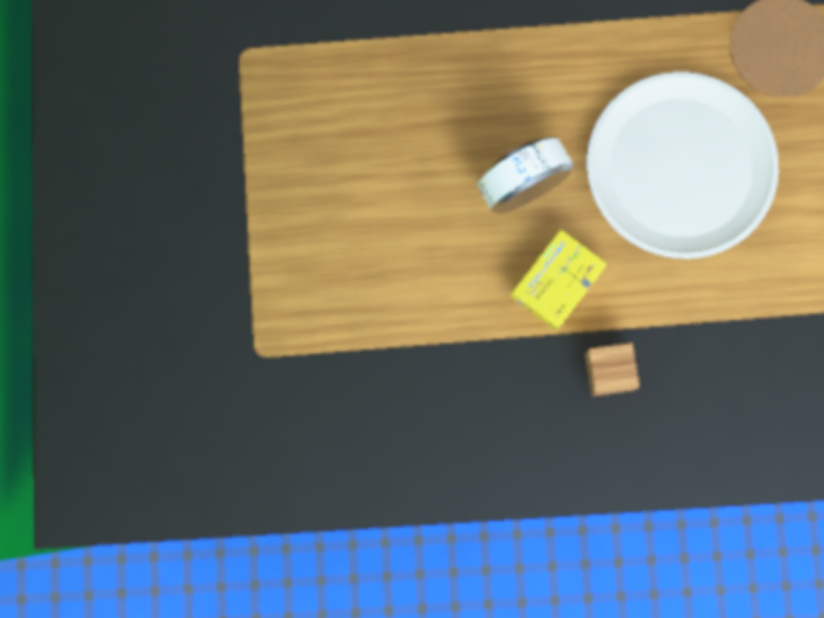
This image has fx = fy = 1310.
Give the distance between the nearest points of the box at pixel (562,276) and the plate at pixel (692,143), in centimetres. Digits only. 3
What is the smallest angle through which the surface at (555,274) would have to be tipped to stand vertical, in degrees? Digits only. 90
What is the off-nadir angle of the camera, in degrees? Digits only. 8
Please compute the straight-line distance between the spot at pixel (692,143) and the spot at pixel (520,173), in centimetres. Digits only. 19
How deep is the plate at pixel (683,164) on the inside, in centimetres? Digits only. 1
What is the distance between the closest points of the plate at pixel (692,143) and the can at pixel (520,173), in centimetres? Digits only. 2
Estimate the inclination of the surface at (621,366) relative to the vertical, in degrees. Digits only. 90
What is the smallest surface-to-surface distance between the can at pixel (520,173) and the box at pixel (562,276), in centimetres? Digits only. 4
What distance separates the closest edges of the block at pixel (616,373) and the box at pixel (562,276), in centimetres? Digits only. 3
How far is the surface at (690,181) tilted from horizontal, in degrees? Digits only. 0
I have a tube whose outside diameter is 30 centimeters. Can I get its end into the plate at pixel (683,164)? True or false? false
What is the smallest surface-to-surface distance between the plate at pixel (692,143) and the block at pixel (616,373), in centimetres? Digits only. 9
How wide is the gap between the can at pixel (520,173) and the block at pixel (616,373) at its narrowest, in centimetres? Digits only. 15
